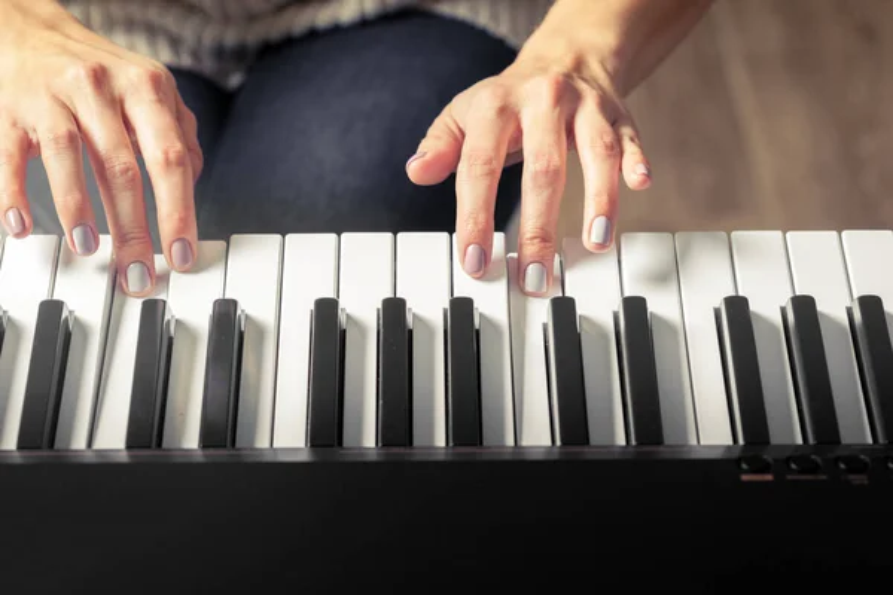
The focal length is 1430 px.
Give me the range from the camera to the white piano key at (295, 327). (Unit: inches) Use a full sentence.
The estimated depth of the white piano key at (295, 327) from the camera is 24.6in.
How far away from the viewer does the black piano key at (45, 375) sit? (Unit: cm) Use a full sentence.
Seen from the camera, the black piano key at (45, 375) lies at a depth of 59.7cm.
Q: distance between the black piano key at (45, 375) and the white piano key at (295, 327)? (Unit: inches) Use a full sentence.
Between the black piano key at (45, 375) and the white piano key at (295, 327), the distance is 4.2in.
